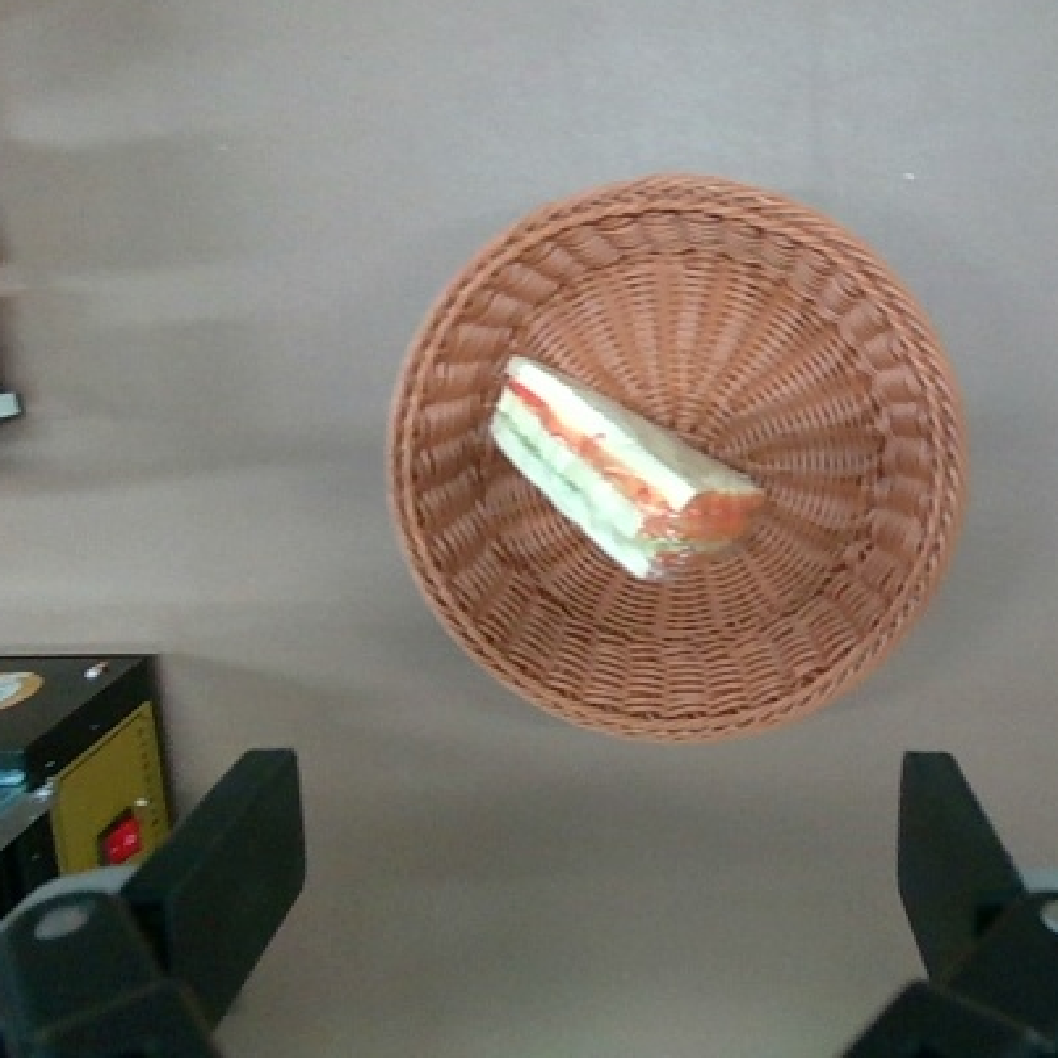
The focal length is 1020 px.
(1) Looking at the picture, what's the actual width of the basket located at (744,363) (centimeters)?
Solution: 29.1
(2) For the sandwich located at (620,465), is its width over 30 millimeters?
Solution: yes
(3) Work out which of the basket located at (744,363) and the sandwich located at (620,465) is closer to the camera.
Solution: sandwich
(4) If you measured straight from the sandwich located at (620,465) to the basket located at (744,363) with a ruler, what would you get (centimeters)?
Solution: 11.4
